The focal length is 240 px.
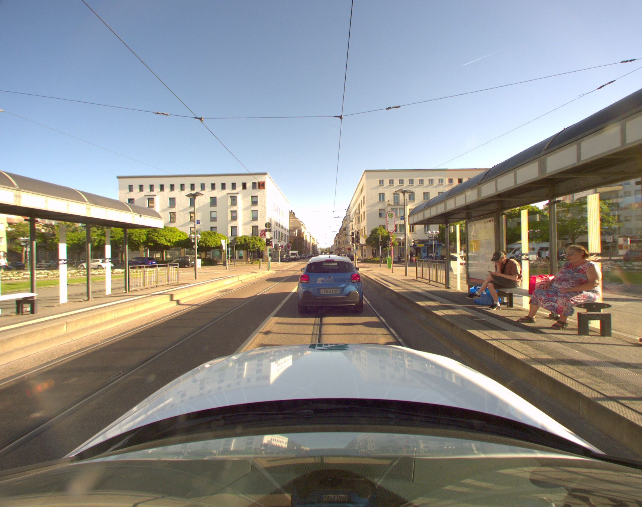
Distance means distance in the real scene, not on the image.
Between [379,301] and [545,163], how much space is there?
208 inches

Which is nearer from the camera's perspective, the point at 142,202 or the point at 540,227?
the point at 540,227

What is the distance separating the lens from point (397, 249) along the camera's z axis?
48062mm

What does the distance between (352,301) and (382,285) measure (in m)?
3.79

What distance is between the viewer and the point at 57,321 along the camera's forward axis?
456 centimetres

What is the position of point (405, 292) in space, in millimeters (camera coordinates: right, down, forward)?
(2367, 1173, 7072)

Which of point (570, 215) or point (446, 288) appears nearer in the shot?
point (446, 288)

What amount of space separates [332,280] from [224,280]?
7711 millimetres

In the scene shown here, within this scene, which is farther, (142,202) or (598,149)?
(142,202)

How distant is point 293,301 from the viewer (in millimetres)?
7672

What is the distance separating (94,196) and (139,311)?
3.17m

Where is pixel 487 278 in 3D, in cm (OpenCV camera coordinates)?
(346, 56, 513)

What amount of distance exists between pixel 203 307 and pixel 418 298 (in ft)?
20.0

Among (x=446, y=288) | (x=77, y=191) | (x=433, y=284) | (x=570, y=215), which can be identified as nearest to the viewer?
(x=77, y=191)

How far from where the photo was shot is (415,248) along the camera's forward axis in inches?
1630

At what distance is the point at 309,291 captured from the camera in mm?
5817

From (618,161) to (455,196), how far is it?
2.28 meters

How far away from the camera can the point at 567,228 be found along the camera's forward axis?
57.9m

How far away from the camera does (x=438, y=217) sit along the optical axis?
8.44m

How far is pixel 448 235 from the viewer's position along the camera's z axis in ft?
27.5

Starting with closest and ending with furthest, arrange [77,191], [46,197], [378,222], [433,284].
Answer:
1. [46,197]
2. [77,191]
3. [433,284]
4. [378,222]

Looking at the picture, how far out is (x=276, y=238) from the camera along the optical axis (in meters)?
56.7

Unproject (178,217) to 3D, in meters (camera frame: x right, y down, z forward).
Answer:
(-29.70, -6.90, 48.54)
